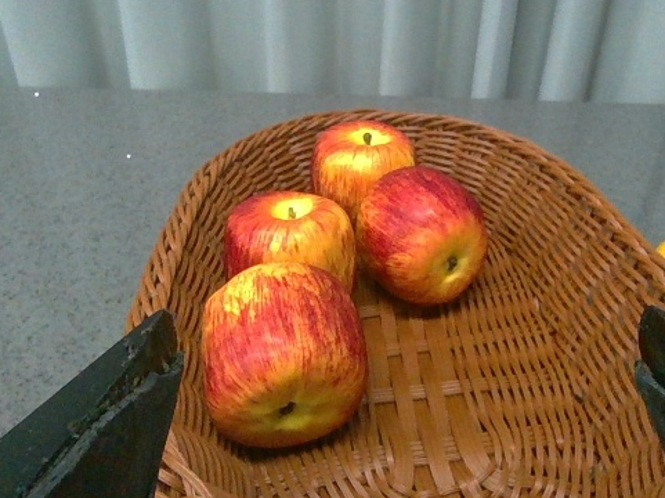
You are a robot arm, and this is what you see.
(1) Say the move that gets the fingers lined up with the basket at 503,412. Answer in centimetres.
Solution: right 6.2 cm, down 14.0 cm
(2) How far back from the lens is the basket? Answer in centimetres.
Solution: 25.0 cm
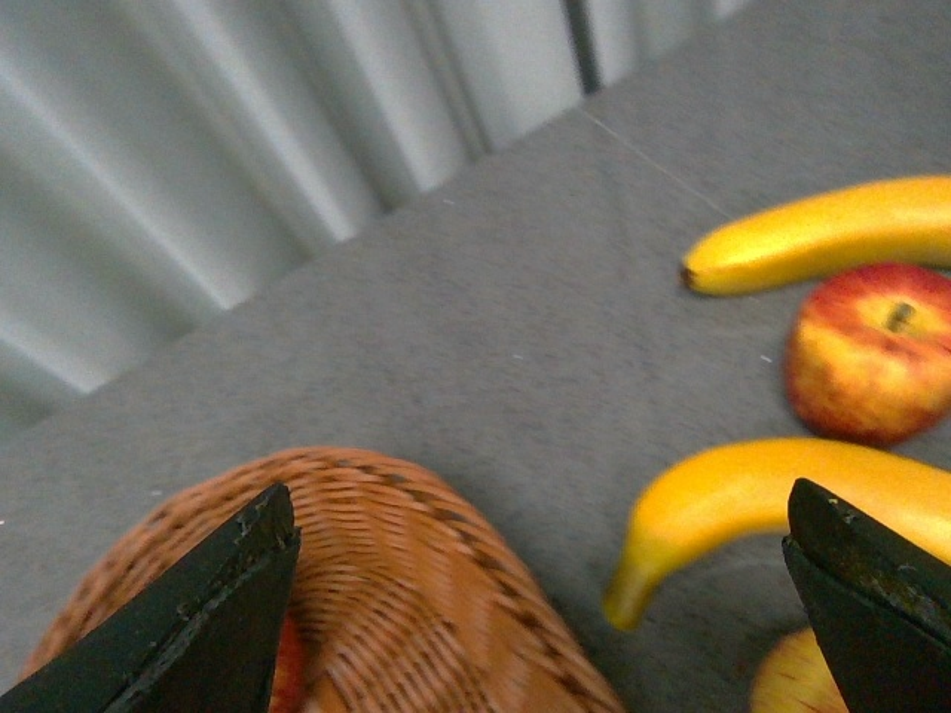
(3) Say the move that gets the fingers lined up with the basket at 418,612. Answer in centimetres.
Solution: left 3.4 cm, down 16.1 cm
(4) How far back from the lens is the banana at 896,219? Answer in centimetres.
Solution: 28.1 cm
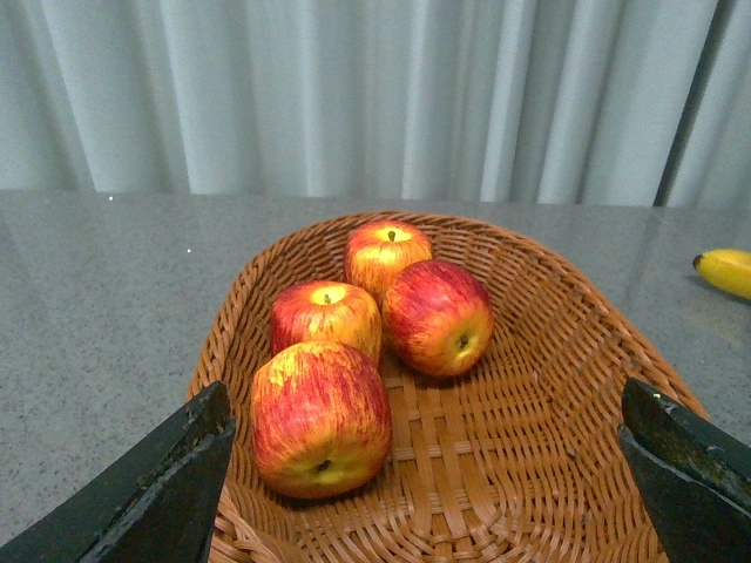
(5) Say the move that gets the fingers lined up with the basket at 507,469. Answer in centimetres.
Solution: right 6.2 cm, down 13.9 cm
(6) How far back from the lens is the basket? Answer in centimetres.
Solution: 24.9 cm
